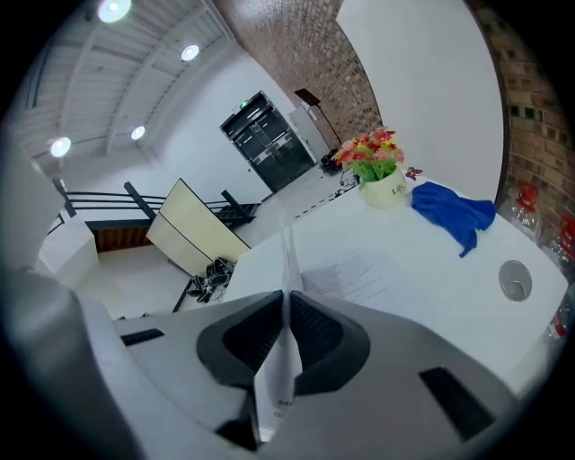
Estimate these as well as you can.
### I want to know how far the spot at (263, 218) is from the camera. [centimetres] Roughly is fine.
It's 377 cm away.

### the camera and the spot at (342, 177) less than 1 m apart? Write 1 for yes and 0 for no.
0

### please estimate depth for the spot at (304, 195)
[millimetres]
It's roughly 3146 mm from the lens.

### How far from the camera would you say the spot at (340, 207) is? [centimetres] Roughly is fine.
Maybe 45 cm.

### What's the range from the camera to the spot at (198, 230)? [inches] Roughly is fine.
About 88 in from the camera.

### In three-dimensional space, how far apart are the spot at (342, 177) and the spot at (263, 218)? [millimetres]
I'd say 2315 mm.

